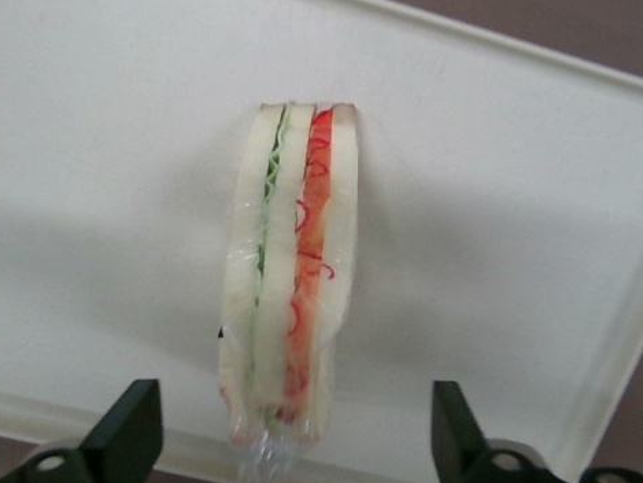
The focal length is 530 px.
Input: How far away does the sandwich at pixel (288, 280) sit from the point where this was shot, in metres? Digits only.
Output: 0.19
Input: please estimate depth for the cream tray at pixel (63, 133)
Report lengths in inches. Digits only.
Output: 10
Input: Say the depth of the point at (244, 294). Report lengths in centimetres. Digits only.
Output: 20
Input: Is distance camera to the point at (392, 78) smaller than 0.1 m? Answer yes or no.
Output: no
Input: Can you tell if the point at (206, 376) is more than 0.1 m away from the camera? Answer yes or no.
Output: yes
